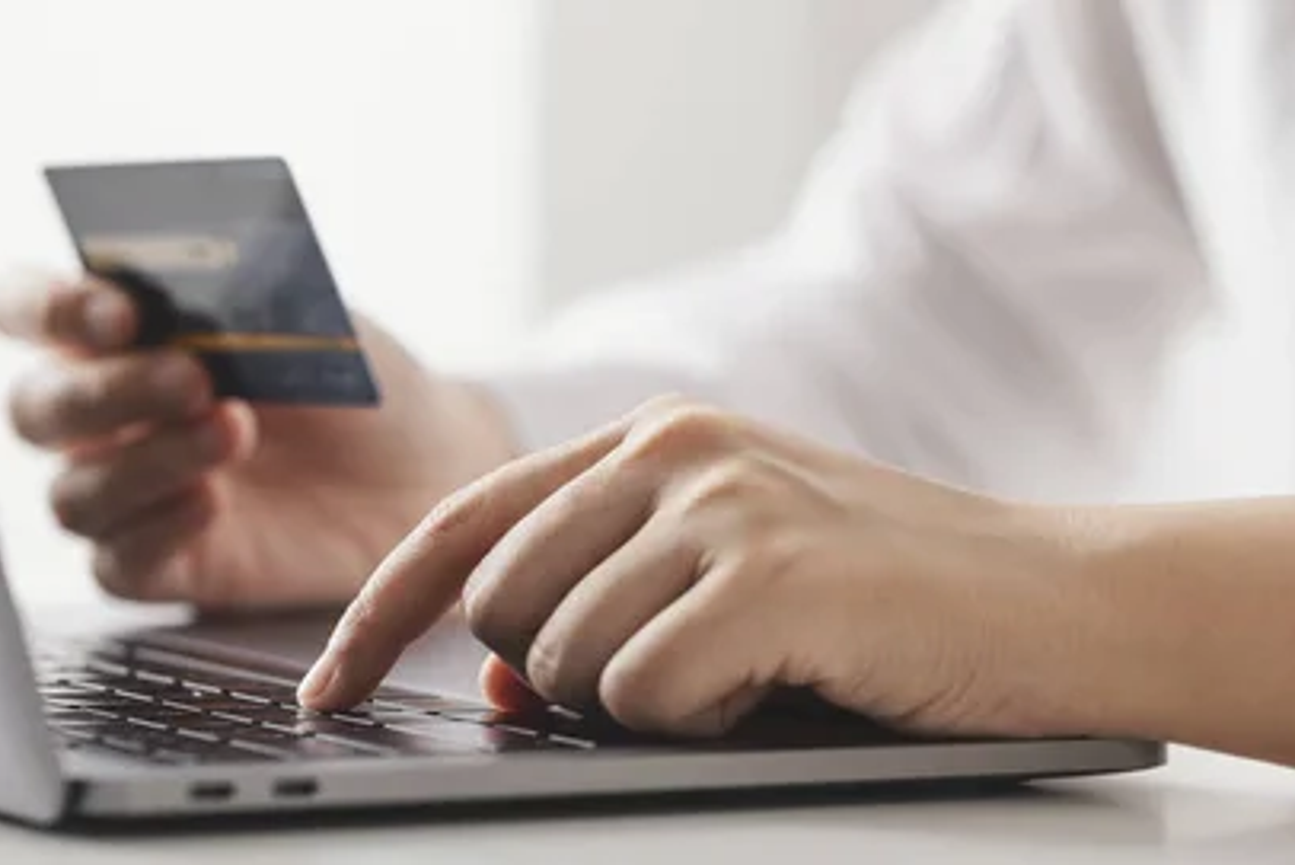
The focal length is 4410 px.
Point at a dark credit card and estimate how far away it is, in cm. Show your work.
Location: (221, 272)
Opposite edges: (68, 167), (377, 397)
Size in pixels = √((377 − 68)² + (397 − 167)²) = 385 px
Physical size ≈ 8.3 cm
Depth = focal length × physical size ÷ size in pixels = 4410 × 8.3 ÷ 385 = 95.1 cm
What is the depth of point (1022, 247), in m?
1.22
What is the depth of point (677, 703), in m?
0.67
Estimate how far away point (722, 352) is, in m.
1.20
